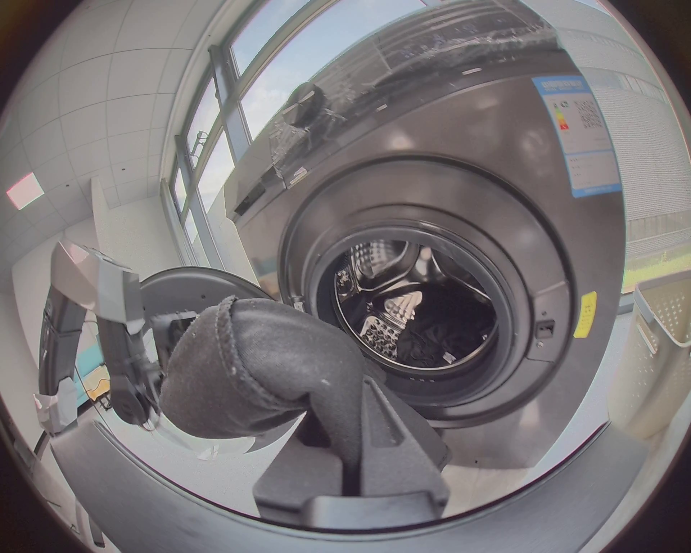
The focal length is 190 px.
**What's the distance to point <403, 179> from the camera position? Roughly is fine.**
approximately 172 millimeters

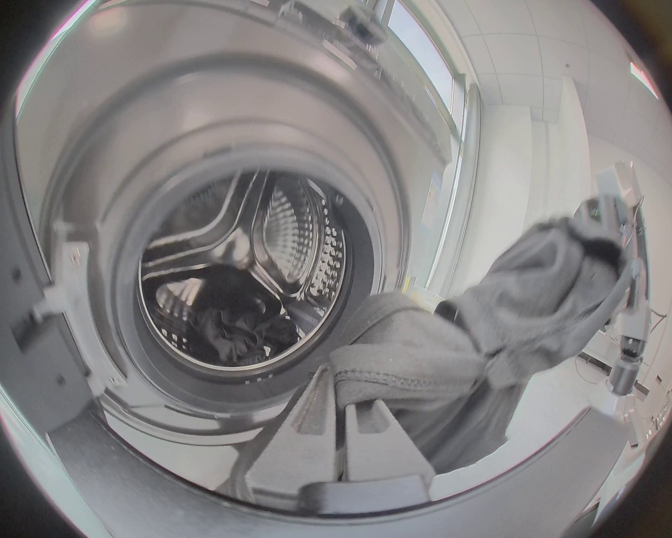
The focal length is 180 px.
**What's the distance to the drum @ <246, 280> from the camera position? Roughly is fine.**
approximately 441 millimeters

